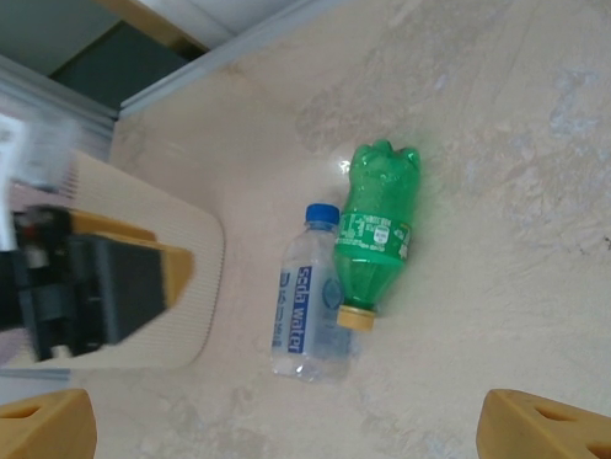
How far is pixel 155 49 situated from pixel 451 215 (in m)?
0.765

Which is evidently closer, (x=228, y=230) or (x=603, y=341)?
(x=603, y=341)

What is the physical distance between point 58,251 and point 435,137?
1.085ft

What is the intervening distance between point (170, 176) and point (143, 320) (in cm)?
48.8

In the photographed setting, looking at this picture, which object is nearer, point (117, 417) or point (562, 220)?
point (562, 220)

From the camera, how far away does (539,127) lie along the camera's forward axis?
390mm

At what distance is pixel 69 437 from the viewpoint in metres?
0.083

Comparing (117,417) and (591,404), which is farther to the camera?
(117,417)

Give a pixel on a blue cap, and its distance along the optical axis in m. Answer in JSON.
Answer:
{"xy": [322, 214], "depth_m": 0.455}

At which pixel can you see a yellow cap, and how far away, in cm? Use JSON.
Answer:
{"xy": [355, 318], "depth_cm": 40.0}

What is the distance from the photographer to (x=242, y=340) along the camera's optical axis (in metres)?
0.531

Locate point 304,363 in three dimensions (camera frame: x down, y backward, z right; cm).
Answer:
(11.2, -40.3, -0.1)

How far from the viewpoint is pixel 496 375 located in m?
0.360

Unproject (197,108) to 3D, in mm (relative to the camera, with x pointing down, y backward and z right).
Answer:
(-180, -720, -162)

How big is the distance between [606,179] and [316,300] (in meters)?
0.234

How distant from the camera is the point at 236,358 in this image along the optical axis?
1.741ft

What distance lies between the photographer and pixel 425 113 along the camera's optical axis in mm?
461

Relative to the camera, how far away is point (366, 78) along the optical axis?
519mm

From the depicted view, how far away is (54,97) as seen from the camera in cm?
83.7
